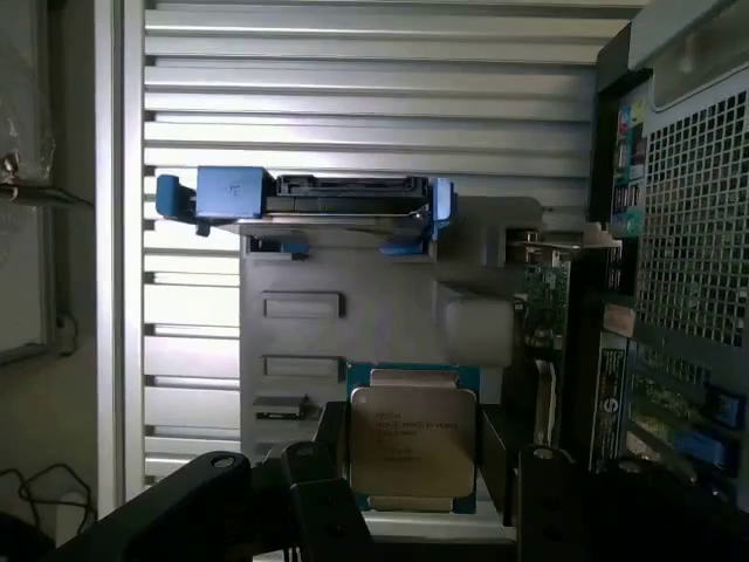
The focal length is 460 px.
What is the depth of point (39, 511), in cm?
125.0
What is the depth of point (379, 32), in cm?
33.1
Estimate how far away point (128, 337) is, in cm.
35.1
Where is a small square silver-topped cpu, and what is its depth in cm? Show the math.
Position in the image: (412, 447)
Endpoints: (413, 388), (413, 495)
Apparent size = 495 − 388 = 107 px
Real size ≈ 3.2 cm
Distance from the camera = focal length × real size / apparent size = 460 × 3.2 / 107 = 13.8 cm
